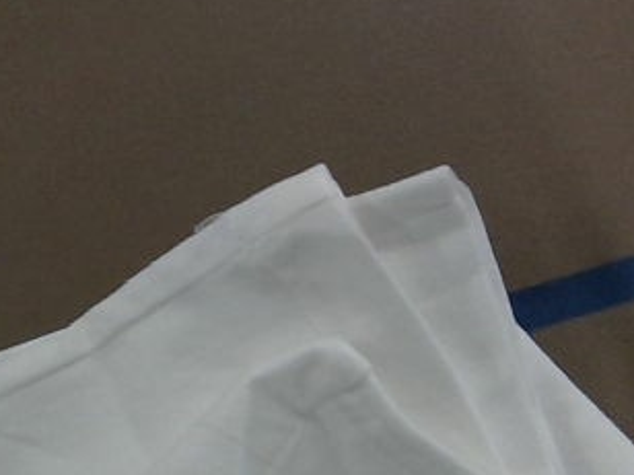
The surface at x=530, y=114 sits 0.225 m from the camera.
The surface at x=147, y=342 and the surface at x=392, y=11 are 0.097 m apart.
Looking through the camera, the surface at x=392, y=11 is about 0.229 m away.
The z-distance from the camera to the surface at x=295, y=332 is 0.218 m.
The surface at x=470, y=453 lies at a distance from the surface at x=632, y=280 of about 0.053 m.
